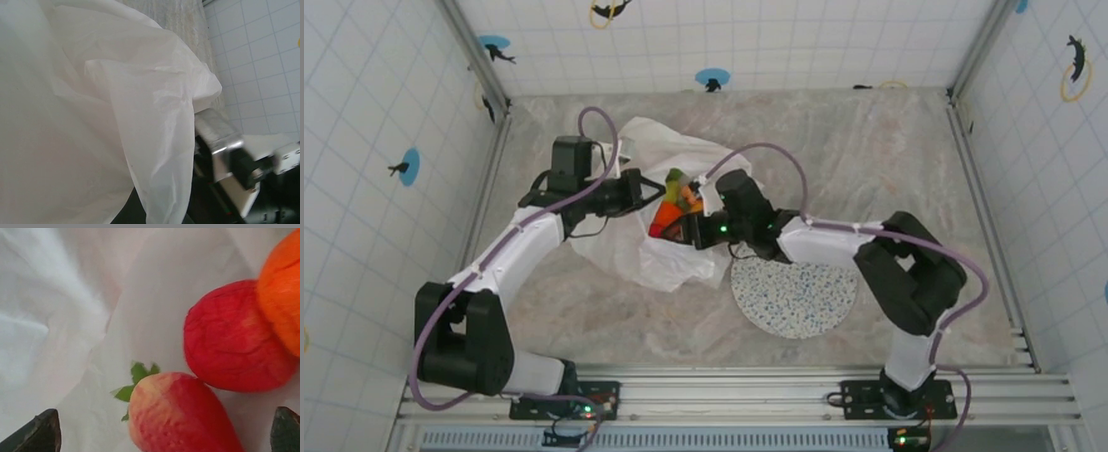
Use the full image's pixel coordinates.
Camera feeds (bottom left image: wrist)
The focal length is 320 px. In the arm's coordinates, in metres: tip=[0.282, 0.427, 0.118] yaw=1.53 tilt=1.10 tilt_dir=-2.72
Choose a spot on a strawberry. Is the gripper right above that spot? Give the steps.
Strawberry: pixel (189, 426)
Spot straight below the gripper: (298, 442)
Offset right in the image ≈ -0.033 m
Offset up in the image ≈ 0.007 m
Image right, in the arm's axes = (cos(yaw), sin(yaw)) = (cos(1.53), sin(1.53)) = (0.041, 0.999)
Image up, in the arm's axes = (-sin(yaw), cos(yaw)) = (-0.999, 0.041)
Move = offset right × image right + offset up × image up = -0.033 × (0.041, 0.999) + 0.007 × (-0.999, 0.041) = (-0.008, -0.033) m
Goal = tip + move = (0.282, 0.427) + (-0.008, -0.033) = (0.274, 0.394) m
Distance to move = √((-0.008)² + (-0.033)²) = 0.034 m
Lined up (within 0.02 m)? 0.034 ≥ 0.02, so no
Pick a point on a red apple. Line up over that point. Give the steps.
Red apple: pixel (238, 336)
Spot straight below the gripper: (298, 442)
Offset right in the image ≈ 0.001 m
Offset up in the image ≈ 0.043 m
Image right, in the arm's axes = (cos(yaw), sin(yaw)) = (cos(1.53), sin(1.53)) = (0.041, 0.999)
Image up, in the arm's axes = (-sin(yaw), cos(yaw)) = (-0.999, 0.041)
Move = offset right × image right + offset up × image up = 0.001 × (0.041, 0.999) + 0.043 × (-0.999, 0.041) = (-0.043, 0.003) m
Goal = tip + move = (0.282, 0.427) + (-0.043, 0.003) = (0.239, 0.430) m
Distance to move = √((-0.043)² + 0.003²) = 0.043 m
Lined up to begin with (within 0.02 m)? 0.043 ≥ 0.02, so no
